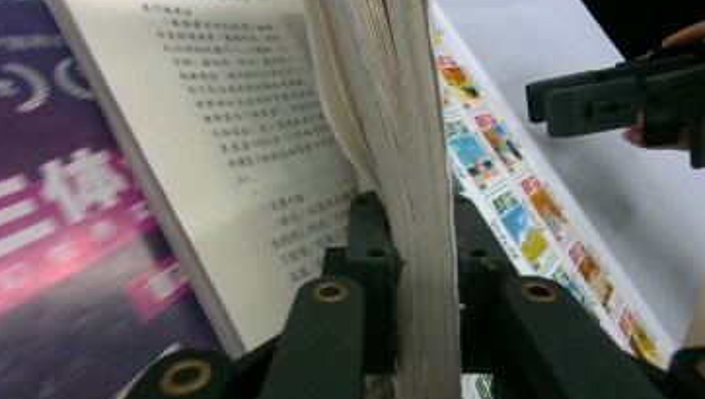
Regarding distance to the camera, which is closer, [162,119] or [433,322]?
[433,322]

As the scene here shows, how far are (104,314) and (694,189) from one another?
47.4cm

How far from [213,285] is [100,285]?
0.082ft

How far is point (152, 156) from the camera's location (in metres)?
0.118

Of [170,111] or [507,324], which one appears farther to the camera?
[170,111]

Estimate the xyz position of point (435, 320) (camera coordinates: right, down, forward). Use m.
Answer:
(0.016, 0.023, 0.079)

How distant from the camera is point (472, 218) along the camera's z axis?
94mm

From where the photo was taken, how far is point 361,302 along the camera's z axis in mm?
68

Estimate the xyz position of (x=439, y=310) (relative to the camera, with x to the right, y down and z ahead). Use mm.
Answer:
(16, 21, 78)

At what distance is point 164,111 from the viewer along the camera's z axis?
0.413 ft

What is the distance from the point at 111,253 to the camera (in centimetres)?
10.4

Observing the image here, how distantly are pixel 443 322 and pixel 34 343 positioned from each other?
83mm

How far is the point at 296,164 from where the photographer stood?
13.6 centimetres

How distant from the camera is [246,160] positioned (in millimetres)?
134

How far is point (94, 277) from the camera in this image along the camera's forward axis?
10.0cm

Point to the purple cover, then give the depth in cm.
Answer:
[49,253], 9.7 cm

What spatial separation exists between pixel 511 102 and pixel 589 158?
0.252 feet

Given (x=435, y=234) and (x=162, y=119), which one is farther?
(x=162, y=119)
